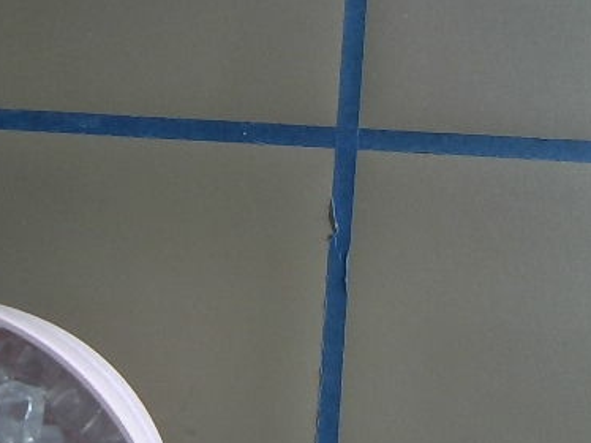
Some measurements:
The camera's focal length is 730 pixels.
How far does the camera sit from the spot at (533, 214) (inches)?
Somewhere near 13.0 in.
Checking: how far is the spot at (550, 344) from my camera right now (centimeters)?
33.2 cm, roughly.
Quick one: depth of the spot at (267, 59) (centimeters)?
It's 33.9 cm away.
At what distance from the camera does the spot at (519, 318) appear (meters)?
0.333 m, roughly.
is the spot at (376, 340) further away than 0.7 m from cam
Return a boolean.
false
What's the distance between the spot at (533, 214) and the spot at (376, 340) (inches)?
Best guess: 3.6 in.
